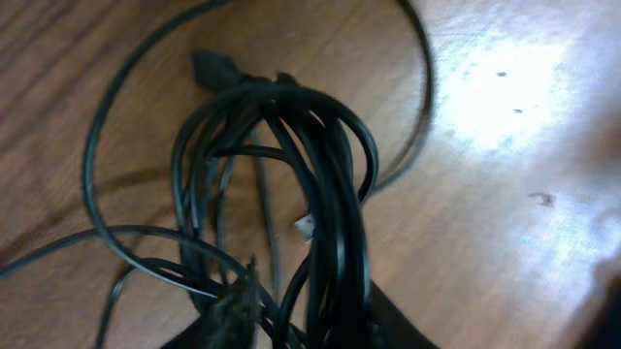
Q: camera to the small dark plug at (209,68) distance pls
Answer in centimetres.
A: 14.4cm
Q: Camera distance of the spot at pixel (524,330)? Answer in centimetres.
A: 19.5cm
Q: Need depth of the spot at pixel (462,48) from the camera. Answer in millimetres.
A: 168mm
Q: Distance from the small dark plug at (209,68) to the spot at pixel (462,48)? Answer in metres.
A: 0.132m
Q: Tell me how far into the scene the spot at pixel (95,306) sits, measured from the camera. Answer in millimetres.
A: 144mm
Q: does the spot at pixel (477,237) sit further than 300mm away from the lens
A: nope
